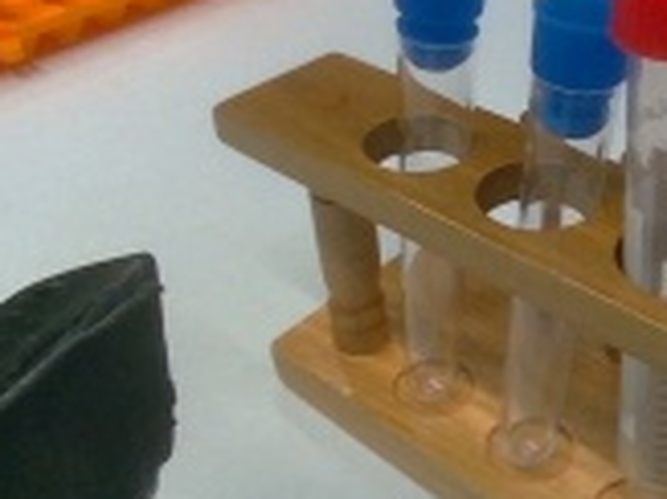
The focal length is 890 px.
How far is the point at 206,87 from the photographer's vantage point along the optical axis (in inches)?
15.34

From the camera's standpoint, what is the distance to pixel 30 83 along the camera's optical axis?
41.3cm

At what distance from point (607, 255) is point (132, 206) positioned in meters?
0.219

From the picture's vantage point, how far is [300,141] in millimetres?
178

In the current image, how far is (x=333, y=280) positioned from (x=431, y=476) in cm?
5.1

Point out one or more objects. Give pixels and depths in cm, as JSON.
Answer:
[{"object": "wooden rack", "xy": [562, 259], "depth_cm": 13.7}]

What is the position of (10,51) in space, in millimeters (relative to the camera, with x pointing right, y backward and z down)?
(-134, -408, -84)

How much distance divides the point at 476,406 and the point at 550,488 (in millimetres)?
29

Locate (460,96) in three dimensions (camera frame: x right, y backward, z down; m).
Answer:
(0.023, -0.156, -0.027)

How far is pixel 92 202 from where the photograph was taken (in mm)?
332

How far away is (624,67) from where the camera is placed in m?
0.127

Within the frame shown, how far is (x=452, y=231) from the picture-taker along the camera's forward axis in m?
0.151

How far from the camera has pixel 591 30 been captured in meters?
0.124

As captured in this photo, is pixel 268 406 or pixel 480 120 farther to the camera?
pixel 268 406

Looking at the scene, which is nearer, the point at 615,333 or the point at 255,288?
the point at 615,333

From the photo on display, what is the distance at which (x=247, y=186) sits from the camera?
0.326 m

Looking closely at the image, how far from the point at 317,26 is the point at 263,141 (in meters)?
0.257

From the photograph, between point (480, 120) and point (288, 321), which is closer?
point (480, 120)
